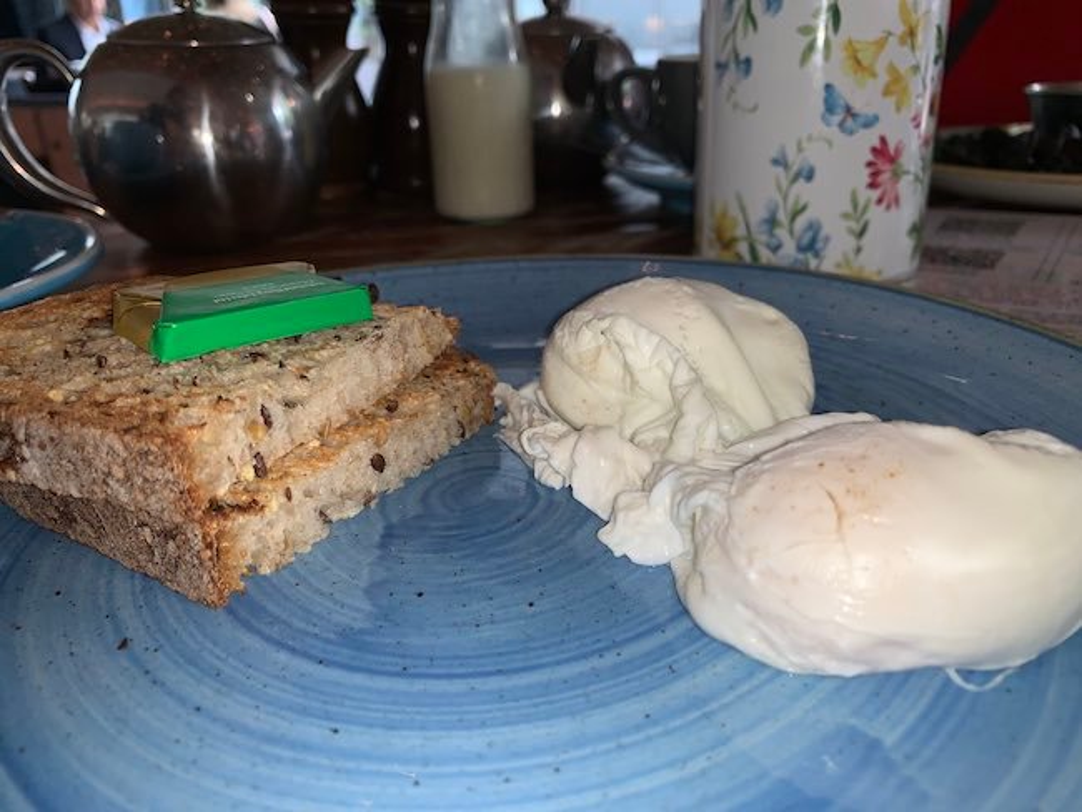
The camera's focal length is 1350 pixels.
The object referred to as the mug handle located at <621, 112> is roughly 5 cm long.
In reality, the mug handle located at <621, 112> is 3 cm wide.
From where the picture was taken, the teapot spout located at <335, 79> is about 77 cm away.
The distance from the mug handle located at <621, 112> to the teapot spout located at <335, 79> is 17 cm.
